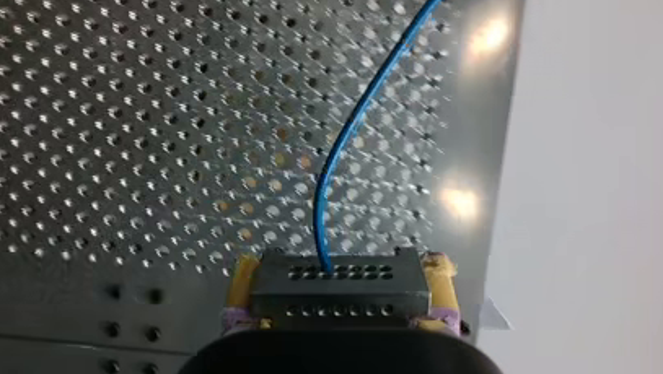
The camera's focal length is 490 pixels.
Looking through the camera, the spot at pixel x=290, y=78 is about 0.369 metres away.
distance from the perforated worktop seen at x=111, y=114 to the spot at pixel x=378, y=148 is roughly 0.200 metres
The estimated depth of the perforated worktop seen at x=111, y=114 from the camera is 0.366 metres.
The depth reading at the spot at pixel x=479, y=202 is 0.383 metres.
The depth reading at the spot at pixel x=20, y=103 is 0.362 metres.
